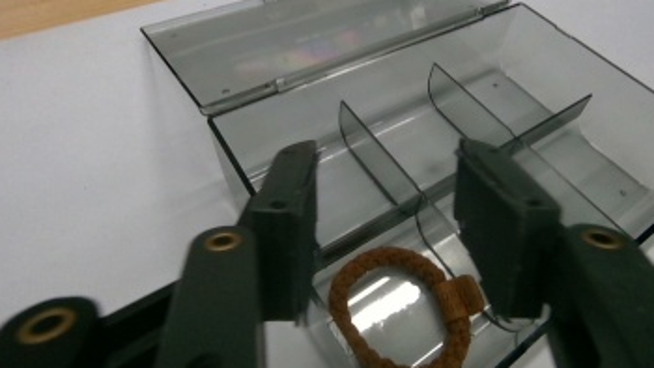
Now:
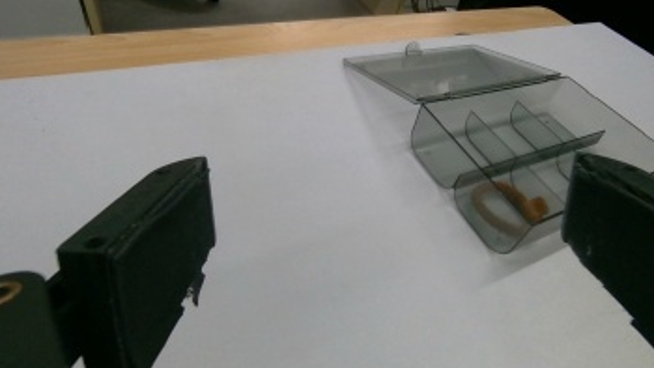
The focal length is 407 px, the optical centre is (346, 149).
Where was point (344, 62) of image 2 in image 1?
[143, 34]
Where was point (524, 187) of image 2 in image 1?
[439, 249]
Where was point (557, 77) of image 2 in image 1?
[504, 8]
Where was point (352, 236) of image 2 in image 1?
out of view
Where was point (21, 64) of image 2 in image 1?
out of view
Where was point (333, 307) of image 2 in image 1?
out of view
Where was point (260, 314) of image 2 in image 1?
out of view
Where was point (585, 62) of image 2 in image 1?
out of view
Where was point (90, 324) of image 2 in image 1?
on the gripper
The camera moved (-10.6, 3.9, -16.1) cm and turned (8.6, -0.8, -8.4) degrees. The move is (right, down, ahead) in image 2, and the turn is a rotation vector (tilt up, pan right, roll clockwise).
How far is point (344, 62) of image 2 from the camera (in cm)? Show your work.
Same point in image 1: (143, 34)
Lens distortion: small
Without the rotation = (143, 34) rotated by (-8.6, 0.8, 8.4) degrees = (171, 72)
Shift in x = 171 - 344 = -173 px
Pixels from centre = 171 - 346 = -175 px
Depth = (focal length * move right - pixels from centre * move ahead) / shift = (407 * (-10.6) - (-175) * (-16.1)) / (-173) = (-4314.2 - 2817.5) / (-173) = -7131.7 / (-173) = 41.2 cm
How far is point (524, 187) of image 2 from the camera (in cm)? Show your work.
Same point in image 1: (439, 249)
Lens distortion: small
Without the rotation = (439, 249) rotated by (-8.6, 0.8, 8.4) degrees = (429, 331)
Shift in y = 331 - 187 = 144 px
Pixels from centre = 331 - 149 = 182 px
Depth = (focal length * move down - pixels from centre * move ahead) / shift = (407 * 3.9 - 182 * (-16.1)) / 144 = (1587.3 - (-2930.2)) / 144 = 4517.5 / 144 = 31.4 cm
